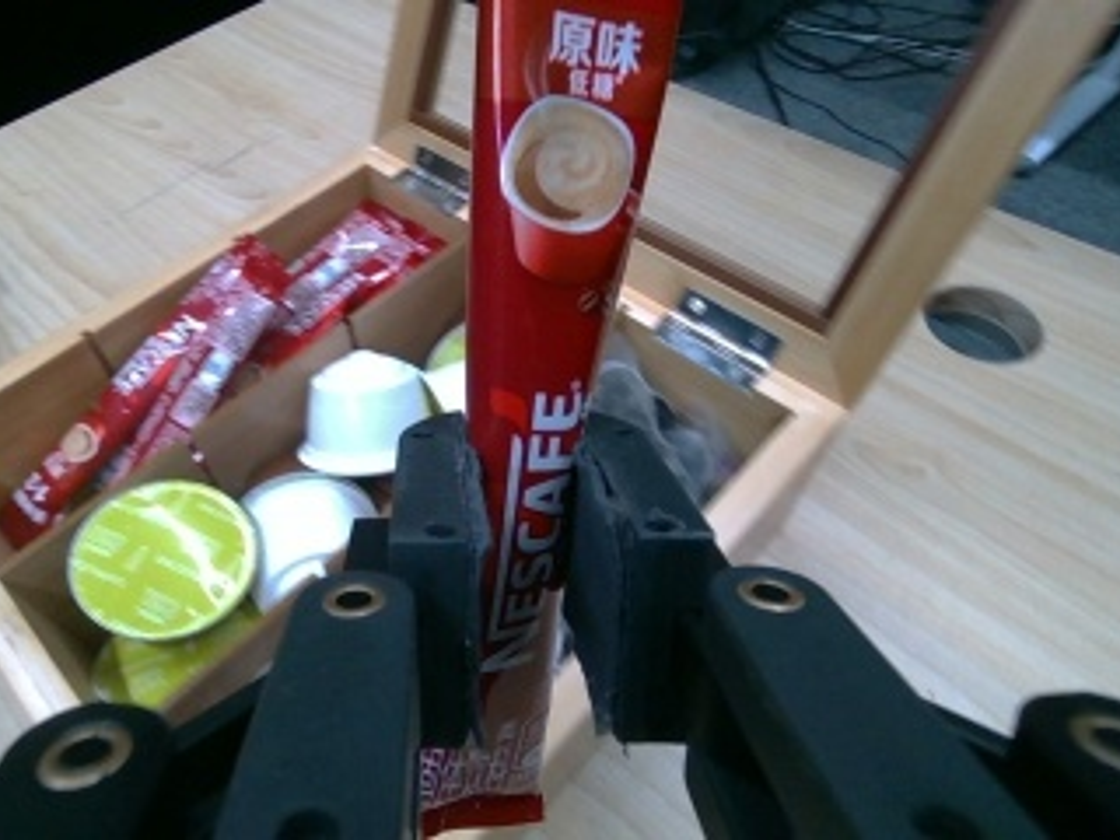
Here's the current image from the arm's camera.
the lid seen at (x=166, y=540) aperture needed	5cm
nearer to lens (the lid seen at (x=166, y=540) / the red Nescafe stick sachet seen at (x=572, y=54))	The red Nescafe stick sachet
